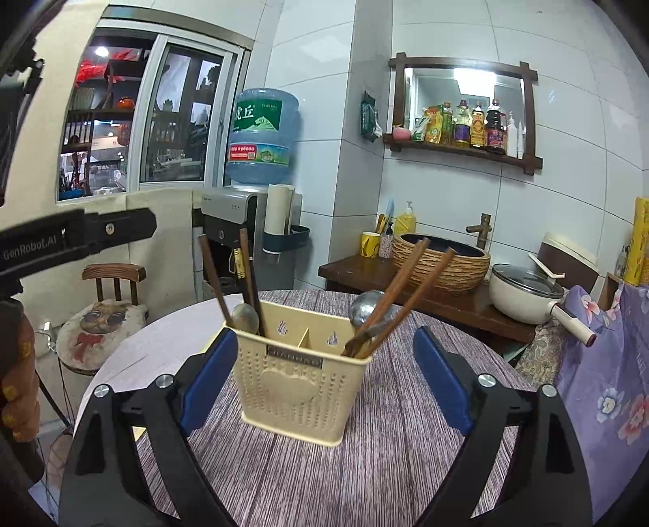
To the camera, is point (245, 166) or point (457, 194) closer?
point (245, 166)

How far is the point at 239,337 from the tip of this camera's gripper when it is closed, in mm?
125

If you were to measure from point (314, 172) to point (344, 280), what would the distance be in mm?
436

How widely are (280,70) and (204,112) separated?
419 millimetres

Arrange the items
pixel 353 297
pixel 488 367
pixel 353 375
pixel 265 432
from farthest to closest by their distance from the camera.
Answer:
1. pixel 353 297
2. pixel 488 367
3. pixel 265 432
4. pixel 353 375

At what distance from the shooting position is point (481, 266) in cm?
69.7

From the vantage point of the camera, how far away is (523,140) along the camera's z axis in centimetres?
71.9

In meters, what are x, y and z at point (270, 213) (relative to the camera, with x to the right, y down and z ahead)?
(-0.184, -0.162, 0.810)

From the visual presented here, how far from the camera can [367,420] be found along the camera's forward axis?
0.954ft

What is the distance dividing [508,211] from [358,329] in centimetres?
102.8

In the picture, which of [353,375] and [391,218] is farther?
[391,218]

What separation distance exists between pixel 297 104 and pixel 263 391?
3.261ft

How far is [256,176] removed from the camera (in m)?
0.865

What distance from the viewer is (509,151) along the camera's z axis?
2.436 ft

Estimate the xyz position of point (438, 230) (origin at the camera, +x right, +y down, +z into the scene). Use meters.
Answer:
(0.528, -0.147, 1.075)

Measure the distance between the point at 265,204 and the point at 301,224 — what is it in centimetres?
23.0

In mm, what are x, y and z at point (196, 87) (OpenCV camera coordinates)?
(-585, -788, 812)

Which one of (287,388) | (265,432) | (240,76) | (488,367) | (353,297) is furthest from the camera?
(240,76)

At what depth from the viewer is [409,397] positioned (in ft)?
1.097

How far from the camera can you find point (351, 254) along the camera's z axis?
1.116m

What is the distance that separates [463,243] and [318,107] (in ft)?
2.838

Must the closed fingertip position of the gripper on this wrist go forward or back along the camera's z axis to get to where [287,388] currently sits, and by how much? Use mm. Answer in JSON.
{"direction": "forward", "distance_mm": 94}

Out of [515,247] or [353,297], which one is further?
[515,247]

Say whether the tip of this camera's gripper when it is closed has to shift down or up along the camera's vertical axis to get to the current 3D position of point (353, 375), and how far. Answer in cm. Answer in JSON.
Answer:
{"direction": "down", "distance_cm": 6.3}

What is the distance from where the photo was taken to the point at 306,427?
243mm

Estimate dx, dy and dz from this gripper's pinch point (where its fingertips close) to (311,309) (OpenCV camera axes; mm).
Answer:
(-34, 78, 459)

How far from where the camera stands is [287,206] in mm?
806
